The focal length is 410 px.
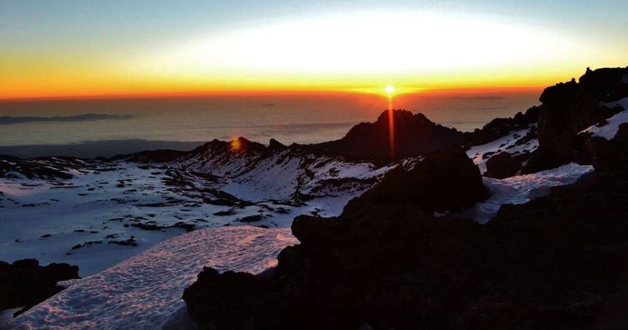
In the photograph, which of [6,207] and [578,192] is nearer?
[578,192]

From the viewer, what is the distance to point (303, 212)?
71812 millimetres

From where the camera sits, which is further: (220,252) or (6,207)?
(6,207)

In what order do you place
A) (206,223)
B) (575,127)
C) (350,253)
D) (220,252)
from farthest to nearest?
(206,223) > (575,127) > (220,252) > (350,253)

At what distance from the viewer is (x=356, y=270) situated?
500 inches

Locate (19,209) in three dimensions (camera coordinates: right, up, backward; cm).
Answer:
(-5616, -854, -7756)

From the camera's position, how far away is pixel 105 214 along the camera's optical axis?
73.4 metres

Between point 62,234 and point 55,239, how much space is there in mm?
2149

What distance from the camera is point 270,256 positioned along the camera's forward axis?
1769 centimetres

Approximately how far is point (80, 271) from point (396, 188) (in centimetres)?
3664

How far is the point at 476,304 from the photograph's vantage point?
31.0ft

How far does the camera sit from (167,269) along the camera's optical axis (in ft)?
66.9

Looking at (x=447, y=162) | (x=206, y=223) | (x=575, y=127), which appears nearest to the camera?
(x=447, y=162)

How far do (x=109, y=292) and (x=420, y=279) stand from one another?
47.6ft

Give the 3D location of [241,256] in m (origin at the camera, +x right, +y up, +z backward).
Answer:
(-3.48, -4.36, -19.44)

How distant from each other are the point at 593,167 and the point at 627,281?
1112 cm

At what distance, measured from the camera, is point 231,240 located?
22906 mm

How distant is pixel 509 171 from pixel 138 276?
1302 inches

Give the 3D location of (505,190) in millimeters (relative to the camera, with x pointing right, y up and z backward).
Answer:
(8146, -1072, -17328)

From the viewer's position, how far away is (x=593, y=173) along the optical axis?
16922 millimetres

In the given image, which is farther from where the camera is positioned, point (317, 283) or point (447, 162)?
point (447, 162)

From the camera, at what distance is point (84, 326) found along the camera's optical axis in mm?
15594

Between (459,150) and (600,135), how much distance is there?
23409 millimetres
